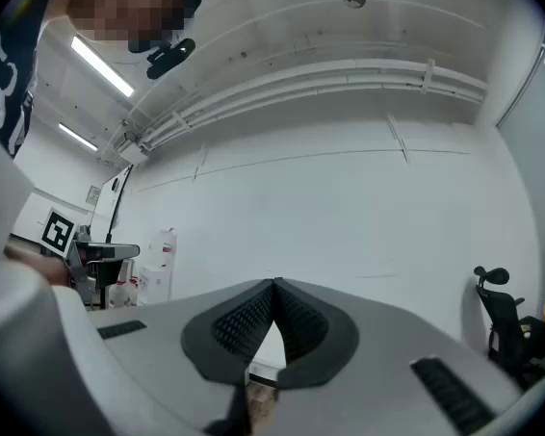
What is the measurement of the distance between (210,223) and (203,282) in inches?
24.47

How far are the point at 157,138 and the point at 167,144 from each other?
100.8cm

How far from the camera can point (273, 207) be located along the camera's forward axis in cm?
132.3

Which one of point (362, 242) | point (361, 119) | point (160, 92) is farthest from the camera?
point (160, 92)

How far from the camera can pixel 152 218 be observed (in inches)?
79.58

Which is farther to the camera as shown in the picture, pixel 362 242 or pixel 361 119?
pixel 361 119

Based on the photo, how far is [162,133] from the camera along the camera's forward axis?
1.878 m

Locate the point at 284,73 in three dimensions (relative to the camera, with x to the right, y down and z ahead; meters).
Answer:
(0.114, -1.356, 1.007)

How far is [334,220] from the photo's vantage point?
110.3cm

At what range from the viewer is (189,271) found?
145.5 centimetres

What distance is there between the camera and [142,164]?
313.8cm

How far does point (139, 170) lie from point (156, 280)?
352.7 cm

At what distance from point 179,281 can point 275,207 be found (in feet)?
4.578

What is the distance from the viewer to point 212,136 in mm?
2084

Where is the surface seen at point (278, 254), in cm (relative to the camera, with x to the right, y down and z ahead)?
(5.1, 30.1, 118.2)

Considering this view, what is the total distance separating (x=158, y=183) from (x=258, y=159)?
2.123 metres

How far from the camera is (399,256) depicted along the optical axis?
857mm

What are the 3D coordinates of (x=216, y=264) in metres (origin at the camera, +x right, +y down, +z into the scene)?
(-0.551, 0.459, 1.359)

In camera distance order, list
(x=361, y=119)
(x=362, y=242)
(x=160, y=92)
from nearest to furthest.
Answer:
(x=362, y=242) < (x=361, y=119) < (x=160, y=92)

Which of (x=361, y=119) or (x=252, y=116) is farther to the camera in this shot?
(x=252, y=116)

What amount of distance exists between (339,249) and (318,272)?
234mm

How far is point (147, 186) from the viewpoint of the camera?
246.3cm

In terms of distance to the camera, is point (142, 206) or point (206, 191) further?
point (142, 206)
